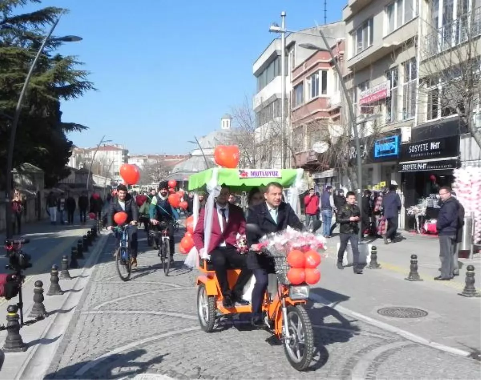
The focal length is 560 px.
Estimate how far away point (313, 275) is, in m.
5.672
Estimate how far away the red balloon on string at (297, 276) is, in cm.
564.8
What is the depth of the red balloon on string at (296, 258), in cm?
566.0
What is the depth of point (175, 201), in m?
14.316
